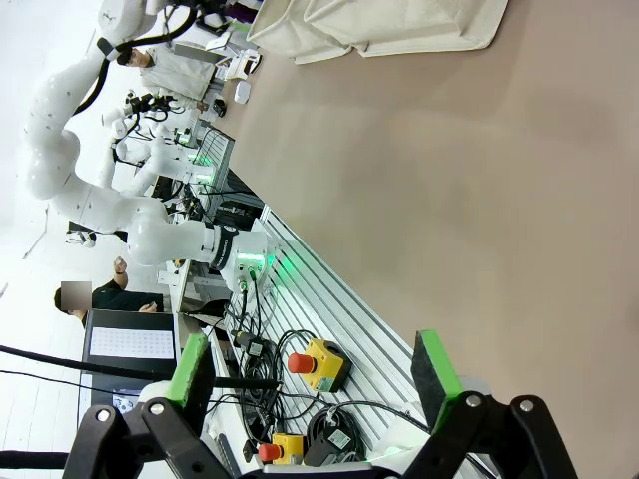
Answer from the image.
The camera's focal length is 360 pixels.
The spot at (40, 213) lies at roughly 164.6in from the camera.
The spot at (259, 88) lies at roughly 40.0in from the camera.
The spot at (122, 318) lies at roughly 47.9in from the camera.
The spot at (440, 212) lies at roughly 13.6in from the camera.
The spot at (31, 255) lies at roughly 152.7in from the camera.
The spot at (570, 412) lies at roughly 7.6in from the camera.
